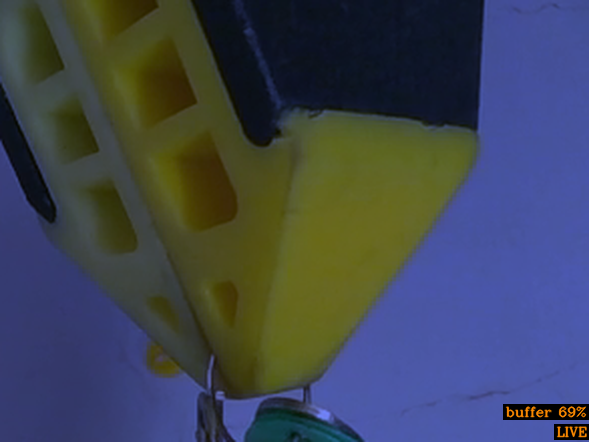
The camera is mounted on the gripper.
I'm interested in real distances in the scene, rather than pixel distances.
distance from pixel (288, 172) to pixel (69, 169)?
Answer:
Roughly 3.6 centimetres
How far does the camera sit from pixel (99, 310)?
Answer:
Roughly 35.0 centimetres
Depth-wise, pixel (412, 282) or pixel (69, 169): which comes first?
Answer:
Pixel (69, 169)
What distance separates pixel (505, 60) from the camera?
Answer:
Roughly 40.6 centimetres
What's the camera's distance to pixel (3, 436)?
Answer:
Roughly 31.1 centimetres
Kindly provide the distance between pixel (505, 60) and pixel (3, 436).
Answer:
Roughly 29.5 centimetres
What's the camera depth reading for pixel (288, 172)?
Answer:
Roughly 7.8 centimetres
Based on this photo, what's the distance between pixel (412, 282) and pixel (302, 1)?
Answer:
Roughly 25.1 centimetres
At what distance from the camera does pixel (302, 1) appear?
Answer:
Roughly 7.9 centimetres
